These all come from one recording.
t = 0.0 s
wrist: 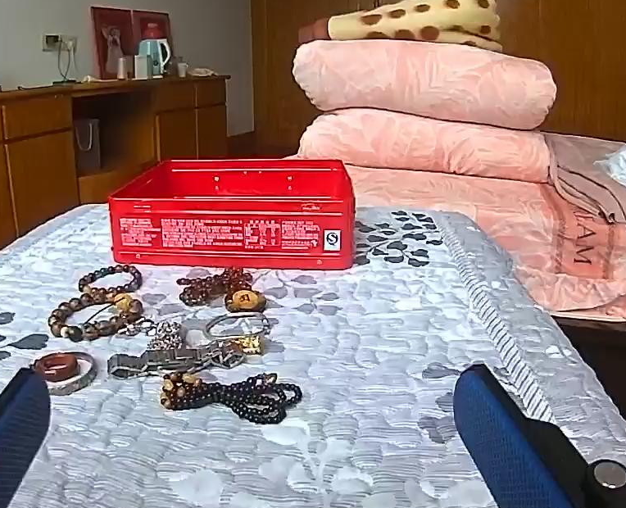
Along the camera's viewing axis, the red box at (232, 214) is 19 inches out.
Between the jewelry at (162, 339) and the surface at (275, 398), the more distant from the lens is the jewelry at (162, 339).
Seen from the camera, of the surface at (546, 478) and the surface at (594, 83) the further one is the surface at (594, 83).
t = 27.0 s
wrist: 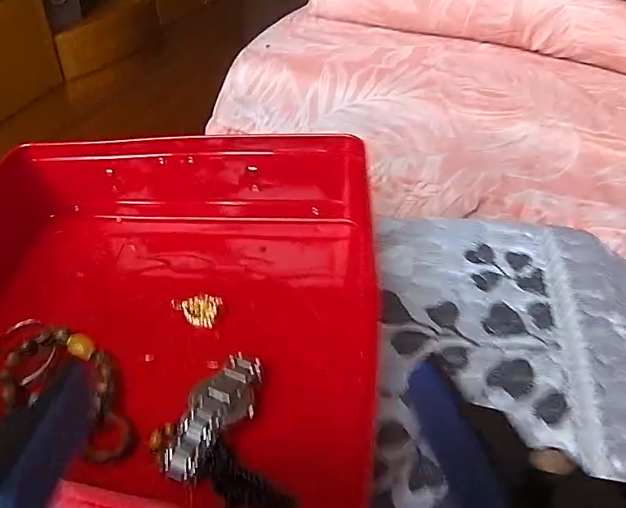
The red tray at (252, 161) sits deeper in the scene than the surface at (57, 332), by 2 inches.
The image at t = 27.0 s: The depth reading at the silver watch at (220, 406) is 9 inches.
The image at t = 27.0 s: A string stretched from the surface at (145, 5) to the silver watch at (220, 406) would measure 84 inches.
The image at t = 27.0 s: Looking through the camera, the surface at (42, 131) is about 57 inches away.
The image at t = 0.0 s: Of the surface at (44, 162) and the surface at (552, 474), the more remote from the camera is the surface at (44, 162).
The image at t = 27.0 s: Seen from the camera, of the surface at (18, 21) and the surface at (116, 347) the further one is the surface at (18, 21).
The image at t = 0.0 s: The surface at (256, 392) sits 12 inches from the camera.
